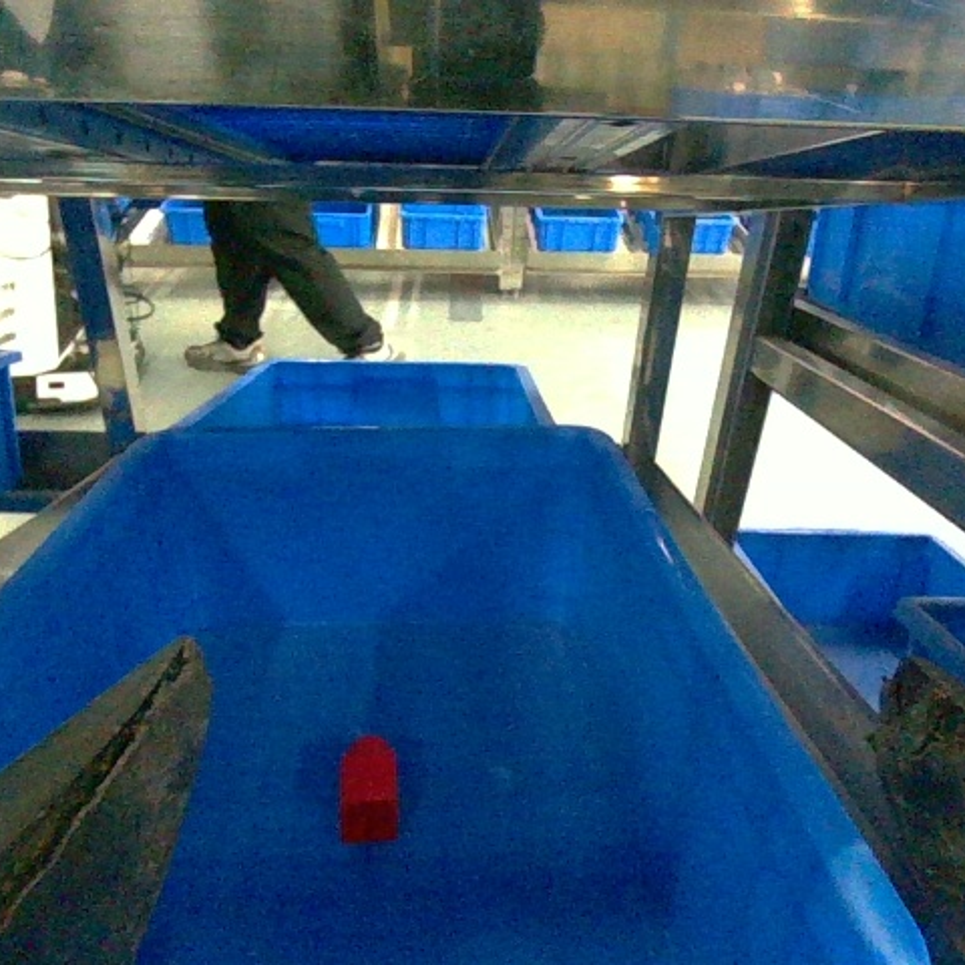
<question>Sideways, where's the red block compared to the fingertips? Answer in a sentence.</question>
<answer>It's 6.3 cm to the left.</answer>
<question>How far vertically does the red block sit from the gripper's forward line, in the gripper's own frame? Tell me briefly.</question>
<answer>Around 29.0 cm down, I think.</answer>
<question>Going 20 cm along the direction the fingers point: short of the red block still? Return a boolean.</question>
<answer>true</answer>
